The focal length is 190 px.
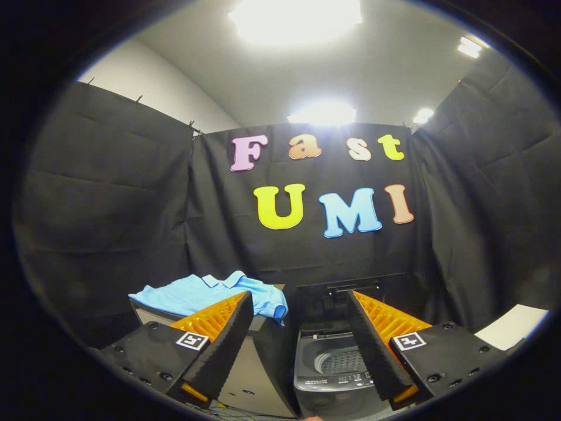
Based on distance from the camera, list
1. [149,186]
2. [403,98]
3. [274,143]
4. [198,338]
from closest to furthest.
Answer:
1. [198,338]
2. [149,186]
3. [274,143]
4. [403,98]

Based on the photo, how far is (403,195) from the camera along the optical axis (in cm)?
107.5

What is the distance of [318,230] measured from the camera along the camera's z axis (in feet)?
3.612

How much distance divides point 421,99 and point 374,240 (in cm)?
286.3

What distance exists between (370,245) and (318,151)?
31.05 inches

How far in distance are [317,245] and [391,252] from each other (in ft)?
1.546

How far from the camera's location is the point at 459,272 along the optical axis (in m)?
0.620

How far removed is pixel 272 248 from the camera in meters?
1.117

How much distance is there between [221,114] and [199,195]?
1.967 meters

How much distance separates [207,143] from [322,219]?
1065 mm

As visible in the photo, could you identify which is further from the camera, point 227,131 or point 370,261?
point 227,131

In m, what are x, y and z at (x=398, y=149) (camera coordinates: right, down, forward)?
(0.875, -0.548, 1.193)

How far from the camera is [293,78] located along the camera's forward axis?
193.3cm

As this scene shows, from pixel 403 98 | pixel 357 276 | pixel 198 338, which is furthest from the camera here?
pixel 403 98

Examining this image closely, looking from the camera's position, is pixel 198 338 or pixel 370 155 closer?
pixel 198 338

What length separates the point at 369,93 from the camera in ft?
6.750

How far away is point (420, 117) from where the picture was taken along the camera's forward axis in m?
2.312

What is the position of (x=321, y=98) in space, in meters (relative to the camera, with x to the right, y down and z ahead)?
(0.530, -1.918, 2.340)

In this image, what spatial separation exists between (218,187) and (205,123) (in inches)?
54.69

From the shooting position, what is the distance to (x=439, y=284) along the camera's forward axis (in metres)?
0.753

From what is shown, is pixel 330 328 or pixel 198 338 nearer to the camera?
pixel 198 338

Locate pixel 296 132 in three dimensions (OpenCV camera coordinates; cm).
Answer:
(10.5, -68.0, 134.1)

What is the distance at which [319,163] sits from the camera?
1.220m
